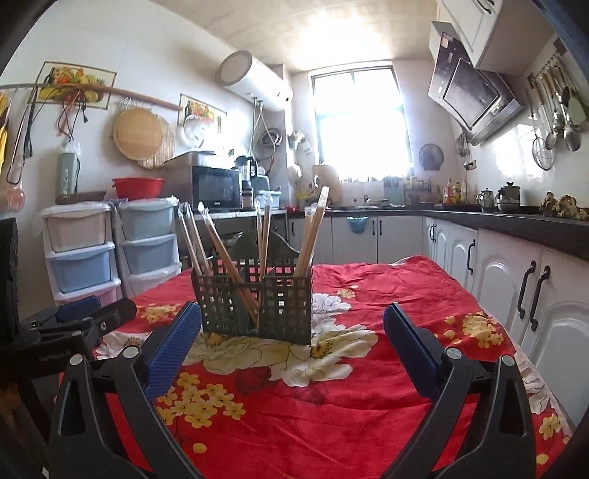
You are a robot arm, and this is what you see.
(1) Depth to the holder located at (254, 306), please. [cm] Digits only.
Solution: 31
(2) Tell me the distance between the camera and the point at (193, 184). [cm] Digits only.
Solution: 113
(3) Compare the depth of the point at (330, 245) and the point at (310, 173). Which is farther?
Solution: point at (310, 173)
